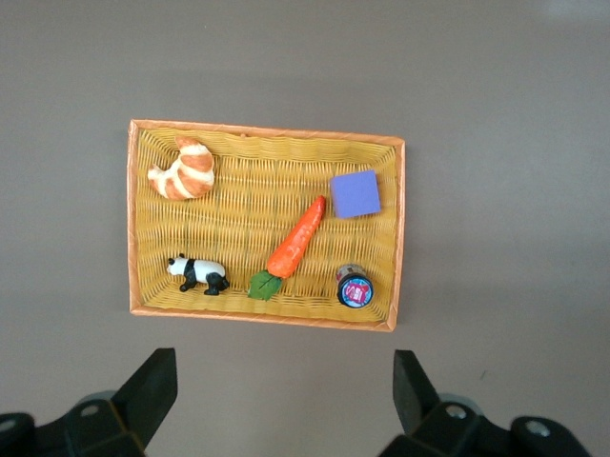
Q1. Longest visible extent of the basket?
A1. It's about 39.7 cm long.

Q2. Give me the width of the basket, please.
A2. Probably around 27.7 cm.

Q3. Tell me the distance from the viewpoint to the basket.
A3. Close to 58.5 cm.

